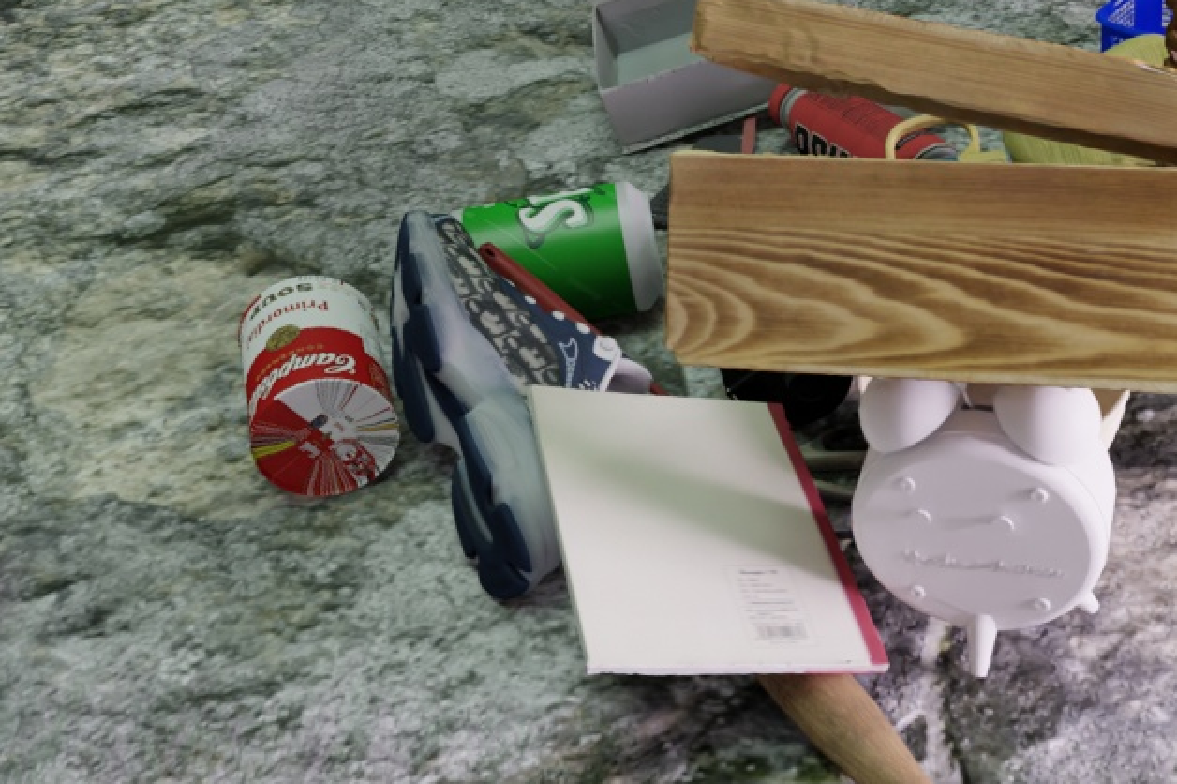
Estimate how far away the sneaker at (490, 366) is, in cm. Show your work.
Edge pixels: (490, 258), (492, 597)
Physical size across the view ≈ 20.0 cm
Size in pixels = sqrt((492 - 490)^2 + (597 - 258)^2) = 339 px
Focal length ≈ 1720 px
Depth = focal length * physical size / size in pixels = 1720 * 20.0 / 339 = 101.5 cm
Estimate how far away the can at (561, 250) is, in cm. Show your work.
Edge pixels: (457, 217), (652, 217)
Physical size across the view ≈ 12.9 cm
Size in pixels = 652 - 457 = 195 px
Depth = focal length * physical size / size in pixels = 1720 * 12.9 / 195 = 113.8 cm
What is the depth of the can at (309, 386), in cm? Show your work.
Edge pixels: (319, 274), (319, 497)
Physical size across the view ≈ 13.6 cm
Size in pixels = 497 - 274 = 223 px
Depth = focal length * physical size / size in pixels = 1720 * 13.6 / 223 = 104.9 cm
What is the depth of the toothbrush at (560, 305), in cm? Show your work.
Edge pixels: (480, 246), (665, 390)
Physical size across the view ≈ 14.4 cm
Size in pixels = sqrt((665 - 480)^2 + (390 - 246)^2) = 234 px
Depth = focal length * physical size / size in pixels = 1720 * 14.4 / 234 = 105.8 cm
